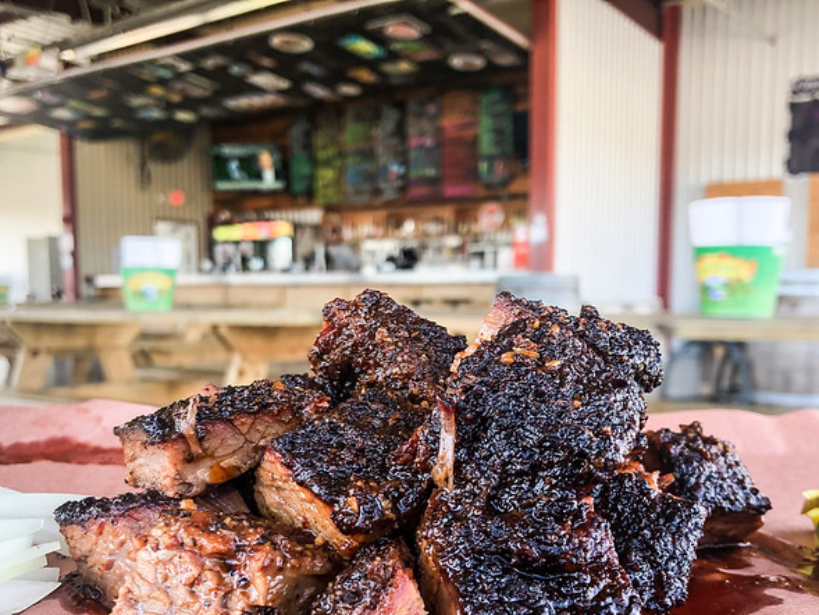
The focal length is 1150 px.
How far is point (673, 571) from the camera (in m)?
1.507
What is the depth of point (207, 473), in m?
1.591
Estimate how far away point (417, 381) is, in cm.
160.2
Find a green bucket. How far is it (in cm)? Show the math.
Position in the image: (739, 280)
Edges: (697, 277), (777, 283)
Span in the image = sqrt((777 - 697)**2 + (283 - 277)**2) = 80 px
Actual span ~ 20.0 cm
Distance from the camera = focal length * actual span / span in the image = 1150 * 20.0 / 80 = 287.5 cm
